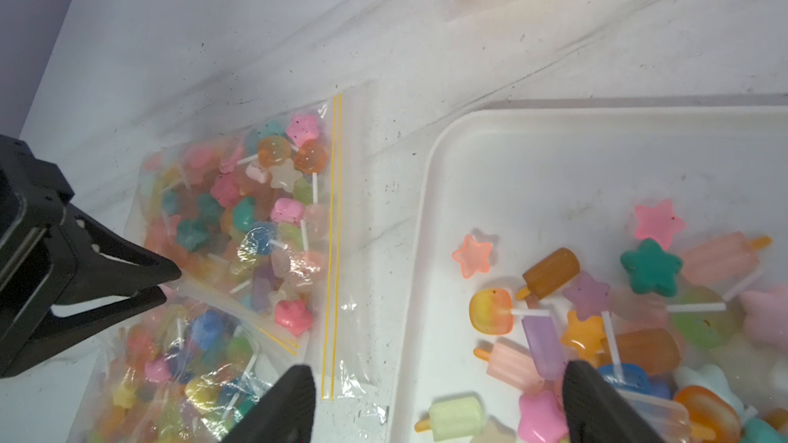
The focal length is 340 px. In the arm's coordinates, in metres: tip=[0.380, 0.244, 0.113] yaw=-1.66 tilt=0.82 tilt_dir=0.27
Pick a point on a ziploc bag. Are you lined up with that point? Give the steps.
Ziploc bag: at (237, 200)
Where the gripper would land if lowered vertically: (496, 343)
Offset right in the image ~ -0.177 m
Offset up in the image ~ 0.081 m
Image right, in the arm's axes = (cos(yaw), sin(yaw)) = (cos(-1.66), sin(-1.66)) = (-0.089, -0.996)
Image up, in the arm's axes = (-sin(yaw), cos(yaw)) = (0.996, -0.089)
Move = offset right * image right + offset up * image up = -0.177 * (-0.089, -0.996) + 0.081 * (0.996, -0.089) = (0.096, 0.169) m
Target = tip + move = (0.380, 0.244) + (0.096, 0.169) = (0.476, 0.413) m
Distance to move = sqrt(0.096**2 + 0.169**2) = 0.194 m
Lined up (within 0.02 m)? 0.194 >= 0.02, so no
